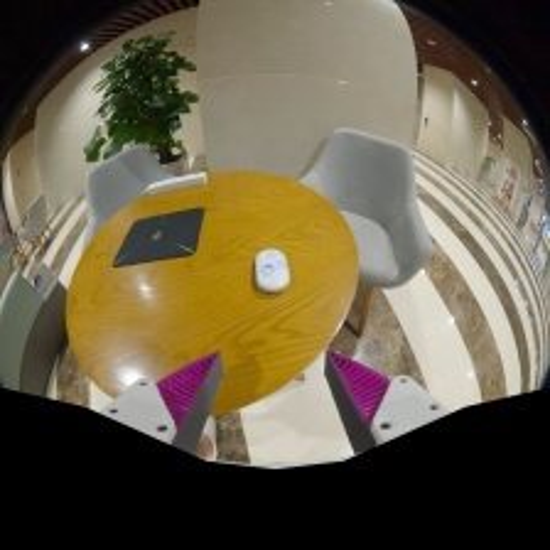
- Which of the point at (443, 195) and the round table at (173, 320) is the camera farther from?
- That would be the point at (443, 195).
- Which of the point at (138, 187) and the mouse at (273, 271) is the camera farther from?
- That would be the point at (138, 187).
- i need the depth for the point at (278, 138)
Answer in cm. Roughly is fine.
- It's 105 cm away.
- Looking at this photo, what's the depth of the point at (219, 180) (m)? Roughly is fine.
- That's 0.71 m.
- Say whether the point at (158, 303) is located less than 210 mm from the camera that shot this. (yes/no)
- no
